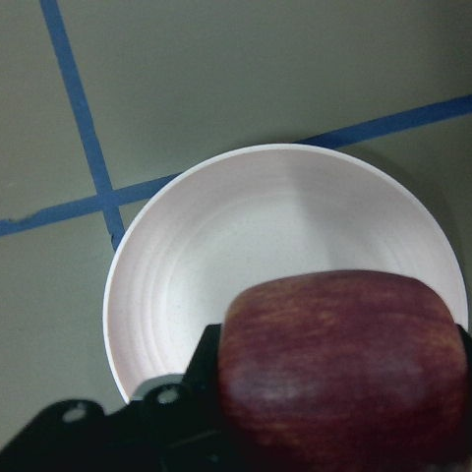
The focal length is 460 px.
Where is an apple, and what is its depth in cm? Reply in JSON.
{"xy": [343, 363], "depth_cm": 11.5}
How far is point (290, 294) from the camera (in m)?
0.132
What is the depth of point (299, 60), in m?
0.256
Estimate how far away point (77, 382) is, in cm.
29.0
